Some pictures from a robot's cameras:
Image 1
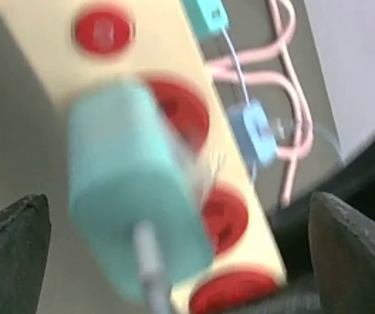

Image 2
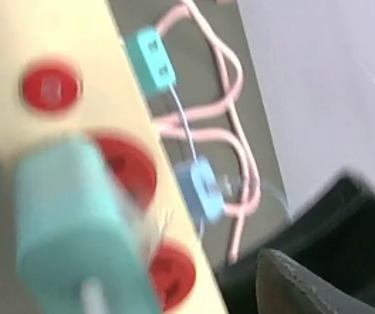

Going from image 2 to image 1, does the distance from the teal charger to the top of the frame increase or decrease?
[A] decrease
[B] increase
[A]
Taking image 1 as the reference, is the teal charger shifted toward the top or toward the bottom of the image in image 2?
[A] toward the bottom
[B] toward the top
[A]
